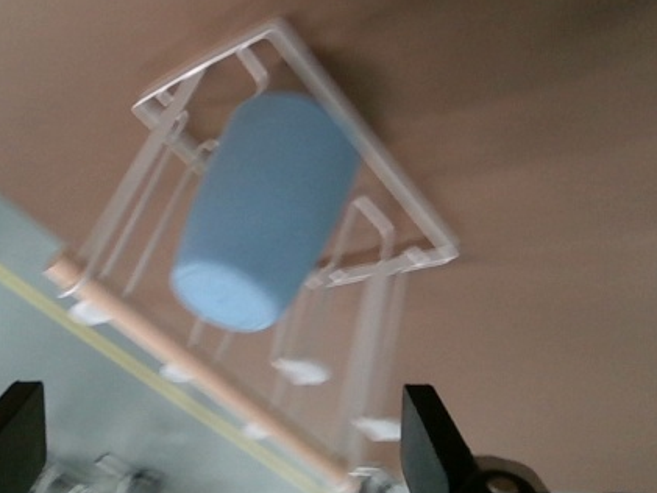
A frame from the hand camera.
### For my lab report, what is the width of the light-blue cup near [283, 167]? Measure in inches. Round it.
3 in.

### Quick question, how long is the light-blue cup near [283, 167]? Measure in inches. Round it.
5 in.

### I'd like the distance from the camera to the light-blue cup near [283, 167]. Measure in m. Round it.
0.31 m.

